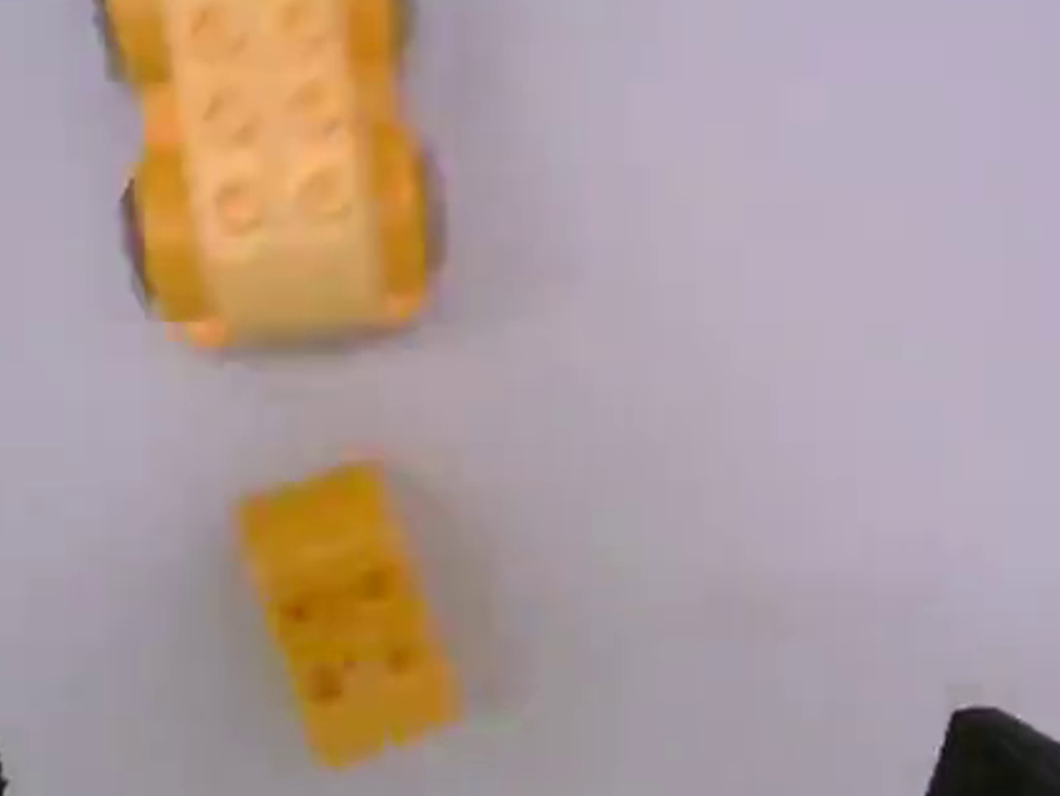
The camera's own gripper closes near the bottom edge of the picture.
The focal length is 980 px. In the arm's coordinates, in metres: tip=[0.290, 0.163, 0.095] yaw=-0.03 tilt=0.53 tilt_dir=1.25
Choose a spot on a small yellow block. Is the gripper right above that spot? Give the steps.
Small yellow block: pixel (345, 615)
Going straight down, the gripper lands at: (387, 609)
Offset right in the image ≈ -0.009 m
Offset up in the image ≈ -0.001 m
Image right, in the arm's axes = (cos(yaw), sin(yaw)) = (cos(-0.03), sin(-0.03)) = (1.000, -0.030)
Image up, in the arm's axes = (-sin(yaw), cos(yaw)) = (0.030, 1.000)
Move = offset right × image right + offset up × image up = -0.009 × (1.000, -0.030) + (-0.001) × (0.030, 1.000) = (-0.009, -0.001) m
Target = tip + move = (0.290, 0.163) + (-0.009, -0.001) = (0.281, 0.162) m
Length of the move = √((-0.009)² + (-0.001)²) = 0.009 m
Lined up (within 0.02 m)? 0.009 < 0.02, so yes
